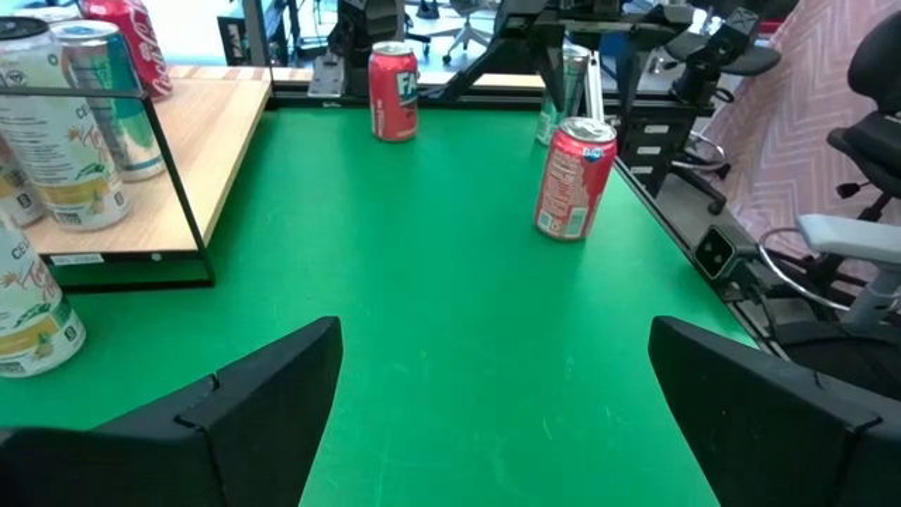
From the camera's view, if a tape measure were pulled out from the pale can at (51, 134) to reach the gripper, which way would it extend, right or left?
Right
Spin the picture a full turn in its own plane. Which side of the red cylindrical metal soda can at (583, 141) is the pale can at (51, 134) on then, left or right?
Left
